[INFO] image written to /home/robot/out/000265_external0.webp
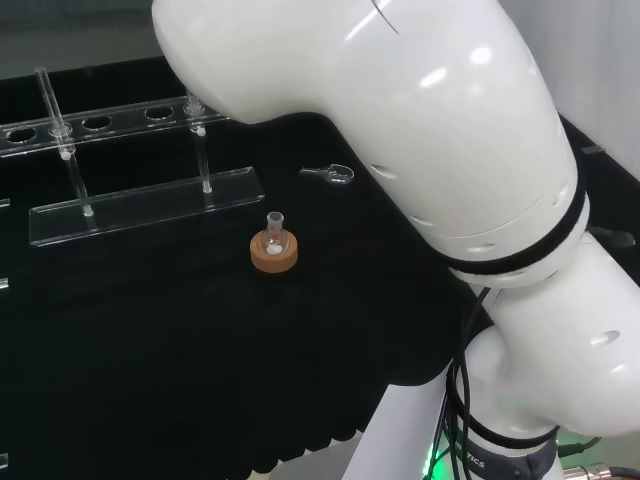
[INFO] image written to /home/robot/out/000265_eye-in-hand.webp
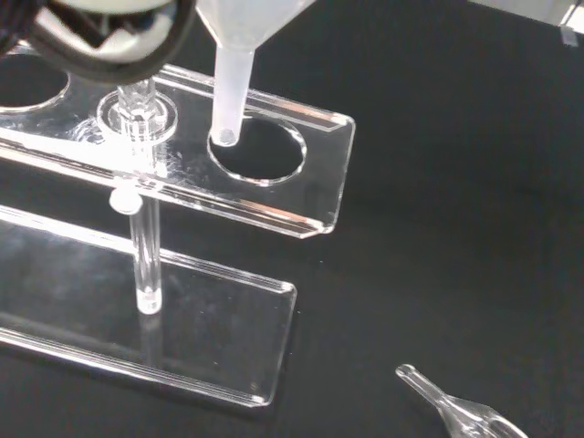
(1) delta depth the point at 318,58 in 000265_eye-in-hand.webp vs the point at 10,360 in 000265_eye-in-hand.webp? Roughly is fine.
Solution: roughly 26 cm
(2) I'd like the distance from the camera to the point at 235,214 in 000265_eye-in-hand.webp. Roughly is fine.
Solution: roughly 24 cm
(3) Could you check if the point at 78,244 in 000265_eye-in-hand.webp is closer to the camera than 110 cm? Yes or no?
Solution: yes
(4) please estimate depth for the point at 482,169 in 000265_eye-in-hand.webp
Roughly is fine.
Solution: roughly 56 cm
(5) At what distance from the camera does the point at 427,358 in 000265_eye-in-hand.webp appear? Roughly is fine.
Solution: roughly 42 cm
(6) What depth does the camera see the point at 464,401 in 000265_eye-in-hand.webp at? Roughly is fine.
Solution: roughly 38 cm
